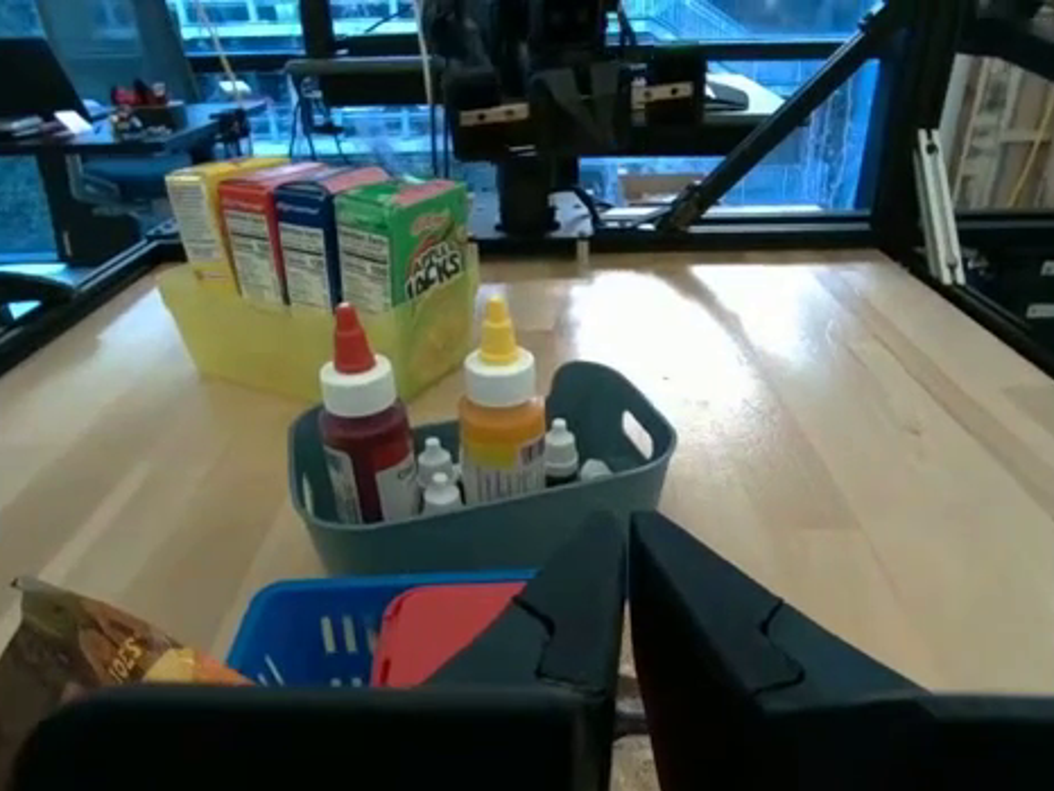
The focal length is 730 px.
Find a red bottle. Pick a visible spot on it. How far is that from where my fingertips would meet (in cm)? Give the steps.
Where the fingertips would meet: pixel (619, 542), depth ≈ 11.0 cm
Red bottle: pixel (358, 430), depth ≈ 27.8 cm
Ahead = object depth - fingertip depth = 27.8 - 11.0 = 16.8 cm
Right of the fingertips ≈ -8.3 cm
Down from the fingertips ≈ -1.3 cm
Straight-line distance = sqrt(ahead^2 + right^2 + down^2) = sqrt(16.8^2 + (-8.3)^2 + (-1.3)^2) = 18.8 cm
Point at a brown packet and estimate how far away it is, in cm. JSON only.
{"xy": [71, 665], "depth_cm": 14.9}
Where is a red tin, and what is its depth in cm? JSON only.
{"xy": [444, 633], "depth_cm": 18.0}
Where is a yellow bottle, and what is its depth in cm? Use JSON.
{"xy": [496, 407], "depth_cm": 28.4}
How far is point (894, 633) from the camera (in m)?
0.29
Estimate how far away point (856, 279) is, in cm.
64.9
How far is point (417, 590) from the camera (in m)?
0.20
